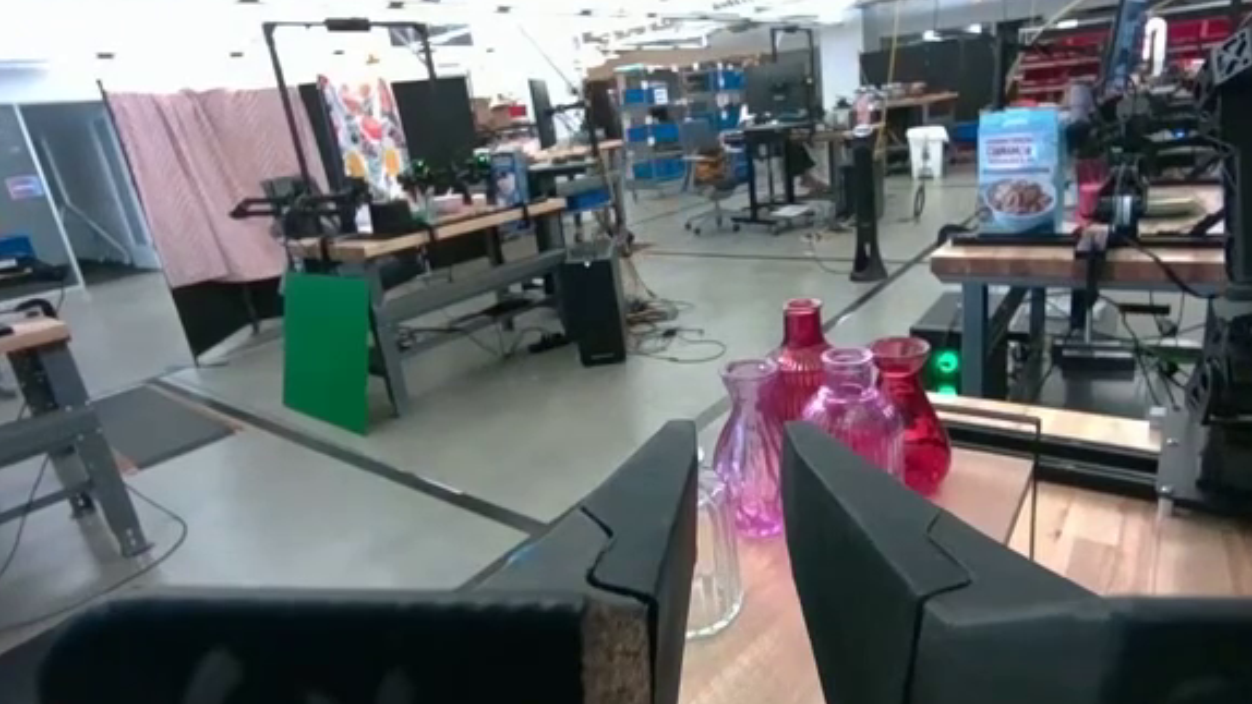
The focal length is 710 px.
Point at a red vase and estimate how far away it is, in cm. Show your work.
Position in the image: (899, 354)
Endpoints: (898, 339), (934, 492)
Size in the image = √((934 − 898)² + (492 − 339)²) = 157 px
Actual size ≈ 10.7 cm
Depth = focal length × actual size / size in the image = 710 × 10.7 / 157 = 48.4 cm
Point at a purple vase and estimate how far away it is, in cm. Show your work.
Position in the image: (749, 443)
Endpoints: (744, 360), (749, 534)
Size in the image = √((749 − 744)² + (534 − 360)²) = 174 px
Actual size ≈ 11.1 cm
Depth = focal length × actual size / size in the image = 710 × 11.1 / 174 = 45.3 cm
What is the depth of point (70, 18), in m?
4.933
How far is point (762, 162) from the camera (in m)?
6.109
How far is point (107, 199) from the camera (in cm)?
537.5
